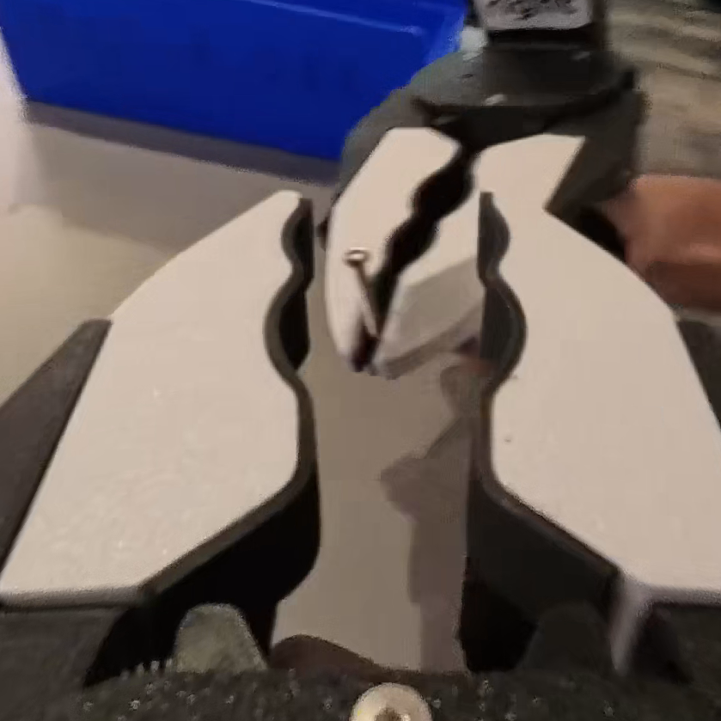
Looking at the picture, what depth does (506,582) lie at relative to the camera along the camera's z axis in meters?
0.08

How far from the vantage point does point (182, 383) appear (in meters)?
0.09

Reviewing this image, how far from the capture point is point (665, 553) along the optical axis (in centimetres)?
6.7

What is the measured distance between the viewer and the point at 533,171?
0.18m

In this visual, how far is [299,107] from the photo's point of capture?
41.6cm

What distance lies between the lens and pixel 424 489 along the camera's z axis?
285 millimetres

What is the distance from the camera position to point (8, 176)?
0.40m

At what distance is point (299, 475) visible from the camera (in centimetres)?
7.6
